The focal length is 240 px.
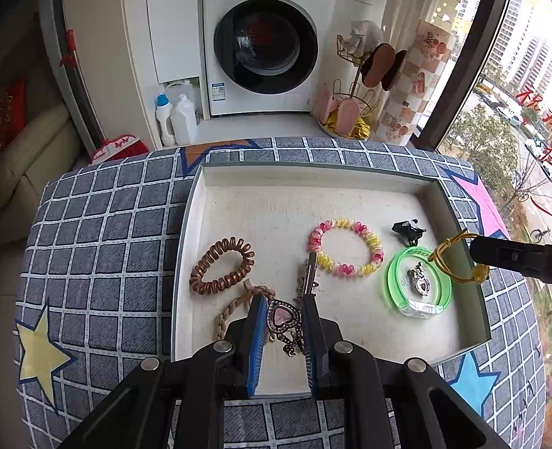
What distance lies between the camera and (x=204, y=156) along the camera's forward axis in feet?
0.936

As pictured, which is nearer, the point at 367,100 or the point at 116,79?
the point at 116,79

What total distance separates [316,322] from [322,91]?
1313 mm

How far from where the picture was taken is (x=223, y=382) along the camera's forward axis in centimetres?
6.4

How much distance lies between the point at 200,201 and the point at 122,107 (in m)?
0.908

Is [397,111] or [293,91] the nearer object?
[397,111]

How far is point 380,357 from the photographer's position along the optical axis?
0.170 metres

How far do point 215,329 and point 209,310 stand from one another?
18 millimetres

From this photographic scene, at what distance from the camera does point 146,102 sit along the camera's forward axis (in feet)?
2.803

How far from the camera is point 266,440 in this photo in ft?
0.430

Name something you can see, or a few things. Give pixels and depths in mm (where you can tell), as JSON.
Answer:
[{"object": "heart pendant", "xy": [282, 316]}, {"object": "shallow tray", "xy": [189, 246], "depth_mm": 203}, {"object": "checked table", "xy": [100, 246], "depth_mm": 214}]

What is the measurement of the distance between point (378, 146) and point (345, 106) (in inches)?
34.63

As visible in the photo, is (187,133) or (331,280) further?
(187,133)

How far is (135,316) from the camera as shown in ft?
0.590

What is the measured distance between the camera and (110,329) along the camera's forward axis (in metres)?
0.169

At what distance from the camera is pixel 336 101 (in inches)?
42.25

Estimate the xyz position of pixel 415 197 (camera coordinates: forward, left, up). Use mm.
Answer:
(277, -184, 38)

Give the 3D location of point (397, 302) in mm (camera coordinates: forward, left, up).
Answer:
(191, -112, -71)
